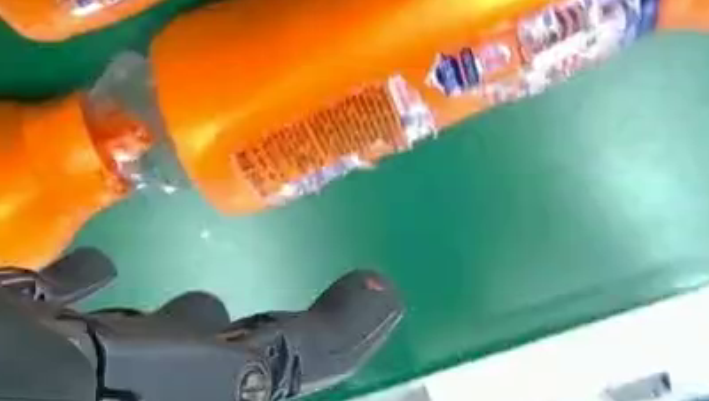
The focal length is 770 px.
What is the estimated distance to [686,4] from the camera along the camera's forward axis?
300mm

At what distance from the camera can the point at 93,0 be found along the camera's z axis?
205mm

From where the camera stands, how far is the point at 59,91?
12.84 inches

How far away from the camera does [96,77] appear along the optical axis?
12.54 inches

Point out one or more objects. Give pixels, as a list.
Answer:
- bottles (410,64)
